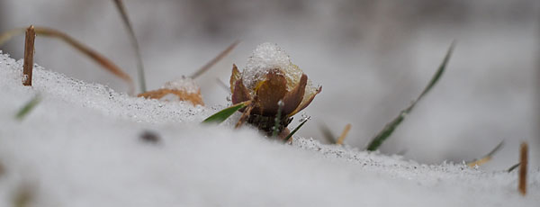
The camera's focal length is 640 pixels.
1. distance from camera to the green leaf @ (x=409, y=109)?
8.6 in.
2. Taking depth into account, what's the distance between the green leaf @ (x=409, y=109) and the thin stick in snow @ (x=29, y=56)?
4.8 in.
